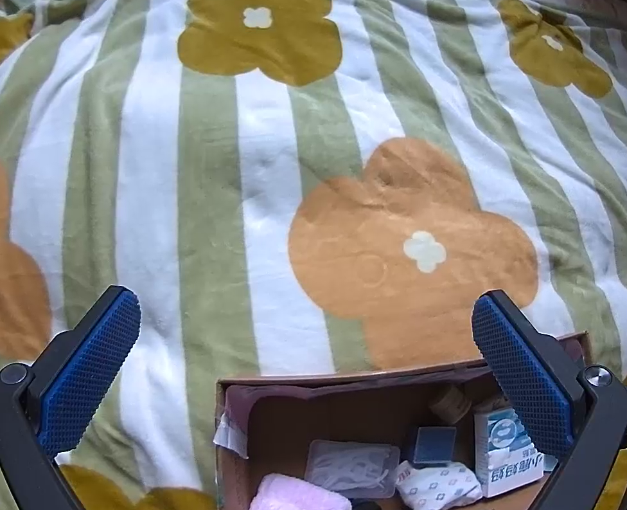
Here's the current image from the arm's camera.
Pixel column 119, row 54 is at a depth of 460 mm.
The distance from the camera to pixel column 245, row 439 is 309 mm.
A string stretched from pixel column 266, row 53 to pixel column 262, row 60 would measure 14 mm.
Pixel column 42, row 148 and pixel column 537, row 190 are 604 mm apart.
Of pixel column 262, row 60 and pixel column 295, row 265, the lower depth value goes to pixel column 295, row 265.
The distance from the camera to pixel column 266, row 53 minus the distance to pixel column 42, row 148 comes out to 140 mm.
